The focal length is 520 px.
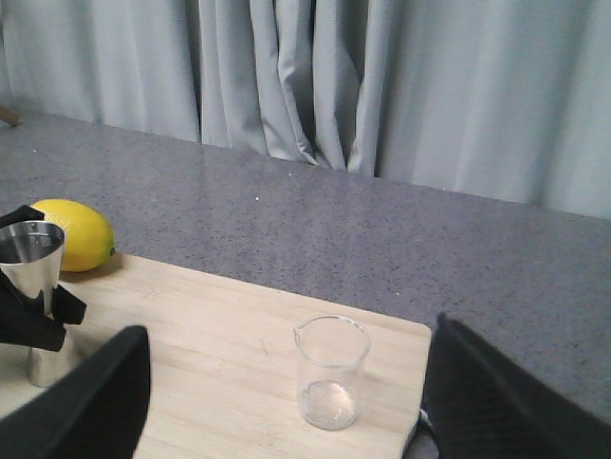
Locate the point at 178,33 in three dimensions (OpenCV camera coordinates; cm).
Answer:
(-18.6, -28.7, 75.2)

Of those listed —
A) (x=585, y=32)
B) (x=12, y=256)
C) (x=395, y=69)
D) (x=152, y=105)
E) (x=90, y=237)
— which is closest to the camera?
(x=12, y=256)

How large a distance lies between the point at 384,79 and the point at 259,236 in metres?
0.270

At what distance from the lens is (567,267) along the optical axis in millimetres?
561

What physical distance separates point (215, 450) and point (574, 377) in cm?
28.9

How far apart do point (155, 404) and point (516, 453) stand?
320 mm

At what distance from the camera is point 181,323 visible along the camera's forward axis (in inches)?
16.95

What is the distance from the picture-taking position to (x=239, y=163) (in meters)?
0.759

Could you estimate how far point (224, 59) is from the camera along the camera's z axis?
2.365 feet

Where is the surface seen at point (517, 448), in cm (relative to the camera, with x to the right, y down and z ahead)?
(3.3, 3.4, 8.2)

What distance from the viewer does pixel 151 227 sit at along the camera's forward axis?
59.4cm

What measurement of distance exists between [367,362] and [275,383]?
7.4 cm

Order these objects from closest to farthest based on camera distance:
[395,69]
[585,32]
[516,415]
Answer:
[516,415] < [585,32] < [395,69]

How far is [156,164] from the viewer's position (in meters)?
0.744

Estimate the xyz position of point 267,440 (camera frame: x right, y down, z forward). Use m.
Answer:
(-0.024, 0.136, 0.339)

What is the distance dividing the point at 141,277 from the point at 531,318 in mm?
362

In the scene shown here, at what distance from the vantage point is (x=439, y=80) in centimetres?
67.0

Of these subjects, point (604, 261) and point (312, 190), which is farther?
point (312, 190)

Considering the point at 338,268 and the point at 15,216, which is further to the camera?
the point at 338,268

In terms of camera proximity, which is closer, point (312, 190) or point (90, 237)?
point (90, 237)

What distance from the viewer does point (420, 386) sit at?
0.384 m

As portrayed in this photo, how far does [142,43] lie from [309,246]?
1.439ft

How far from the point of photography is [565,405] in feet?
0.272
